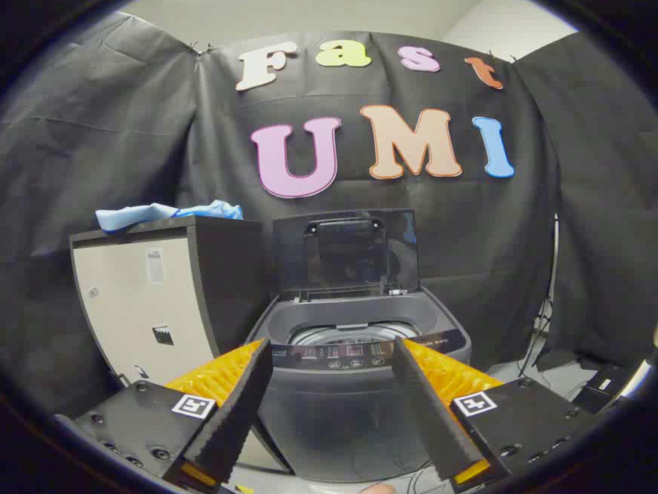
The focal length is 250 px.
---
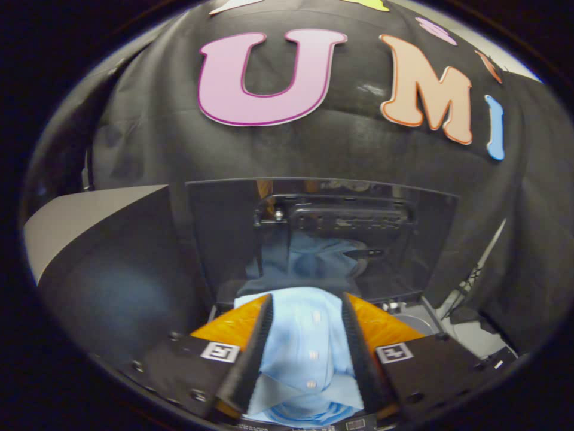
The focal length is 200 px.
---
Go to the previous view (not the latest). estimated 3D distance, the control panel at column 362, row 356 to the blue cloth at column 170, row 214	37.5 cm
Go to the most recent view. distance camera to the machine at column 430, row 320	20.9 cm
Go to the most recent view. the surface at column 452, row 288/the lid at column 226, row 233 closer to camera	The lid at column 226, row 233
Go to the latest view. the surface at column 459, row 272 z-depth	55.7 cm
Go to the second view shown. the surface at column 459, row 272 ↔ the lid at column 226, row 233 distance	89.8 cm
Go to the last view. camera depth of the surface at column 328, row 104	31.5 cm
